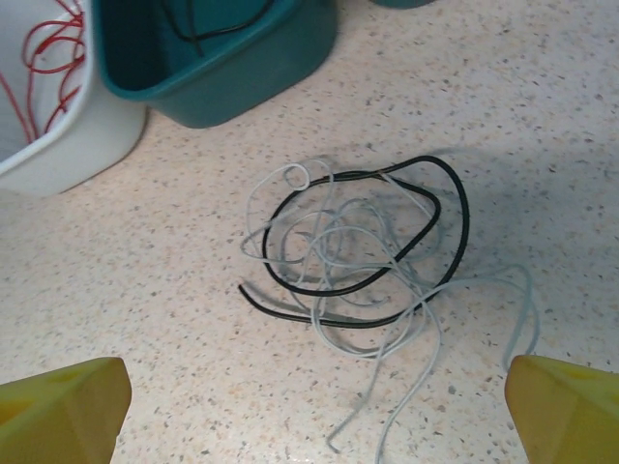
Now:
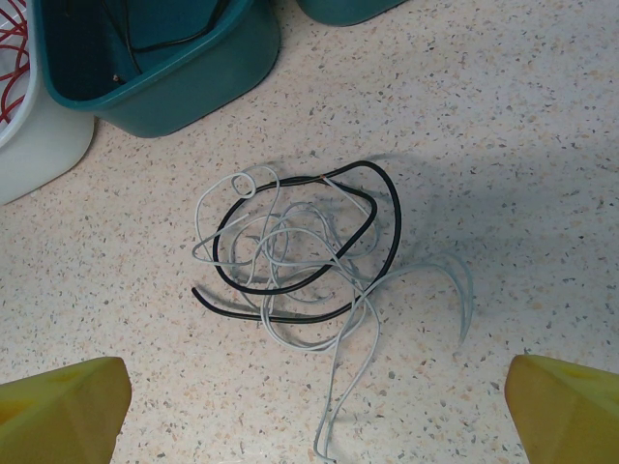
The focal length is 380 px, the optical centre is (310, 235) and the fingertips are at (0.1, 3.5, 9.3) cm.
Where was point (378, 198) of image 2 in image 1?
[441, 196]
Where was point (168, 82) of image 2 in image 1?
[221, 71]
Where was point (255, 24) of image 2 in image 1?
[312, 9]
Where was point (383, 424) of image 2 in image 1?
[441, 443]
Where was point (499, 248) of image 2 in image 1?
[582, 257]
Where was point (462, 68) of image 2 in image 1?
[542, 52]
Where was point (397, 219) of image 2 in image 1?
[464, 221]
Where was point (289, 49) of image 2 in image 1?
[346, 35]
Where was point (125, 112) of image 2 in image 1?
[176, 102]
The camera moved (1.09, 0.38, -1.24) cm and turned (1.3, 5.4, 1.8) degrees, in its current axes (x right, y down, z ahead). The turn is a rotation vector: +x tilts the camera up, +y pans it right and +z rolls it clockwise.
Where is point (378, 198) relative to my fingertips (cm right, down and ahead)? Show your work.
In image 1: (441, 196)
Lens distortion: small
Without the rotation = (441, 196) rotated by (-1.3, -5.4, -1.8) degrees = (401, 202)
Shift in x = 401 - 378 = 23 px
Pixels from centre = 401 - 310 = 91 px
Depth = (focal length · move right - pixels from centre · move ahead) / shift = (380 · 1.09 - 91 · (-1.24)) / 23 = (414.2 - (-112.84)) / 23 = 527.04 / 23 = 22.9 cm
Right of the camera = (x - centre x) · depth / focal length = (378 - 310) · 22.9 / 380 = 4.1 cm
Down from the camera = (y - centre y) · depth / focal length = (198 - 235) · 22.9 / 380 = -2.2 cm
Offset = (right, down, depth) - fingertips = (4.1, -2.2, 22.9) - (0.1, 3.5, 9.3) = (4.0, -5.7, 13.6) cm
Between the fingers? no
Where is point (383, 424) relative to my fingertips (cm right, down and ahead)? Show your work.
In image 1: (441, 443)
Lens distortion: small
Without the rotation = (441, 443) rotated by (-1.3, -5.4, -1.8) degrees = (410, 445)
Shift in x = 410 - 383 = 27 px
Pixels from centre = 410 - 310 = 100 px
Depth = (focal length · move right - pixels from centre · move ahead) / shift = (380 · 1.09 - 100 · (-1.24)) / 27 = (414.2 - (-124)) / 27 = 538.2 / 27 = 19.9 cm
Right of the camera = (x - centre x) · depth / focal length = (383 - 310) · 19.9 / 380 = 3.8 cm
Down from the camera = (y - centre y) · depth / focal length = (424 - 235) · 19.9 / 380 = 9.9 cm
Offset = (right, down, depth) - fingertips = (3.8, 9.9, 19.9) - (0.1, 3.5, 9.3) = (3.7, 6.4, 10.6) cm
Between the fingers? no
